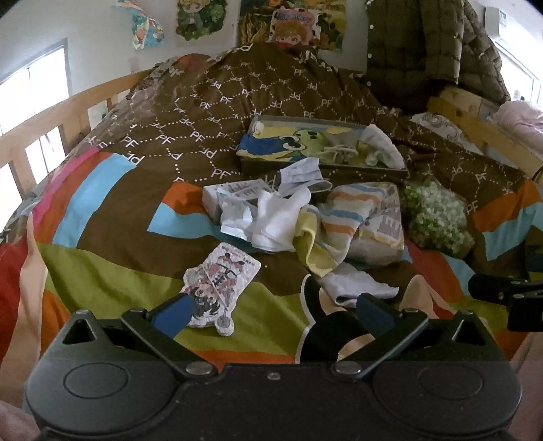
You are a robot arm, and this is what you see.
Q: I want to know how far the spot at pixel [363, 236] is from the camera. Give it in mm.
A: 320 mm
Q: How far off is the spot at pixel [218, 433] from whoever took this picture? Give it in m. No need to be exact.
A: 0.04 m
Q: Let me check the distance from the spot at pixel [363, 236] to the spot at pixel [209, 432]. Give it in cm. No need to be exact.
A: 31 cm
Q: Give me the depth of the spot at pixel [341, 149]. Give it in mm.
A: 515 mm
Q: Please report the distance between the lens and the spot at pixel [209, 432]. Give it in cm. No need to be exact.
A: 4 cm
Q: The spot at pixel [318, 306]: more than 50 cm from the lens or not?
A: no
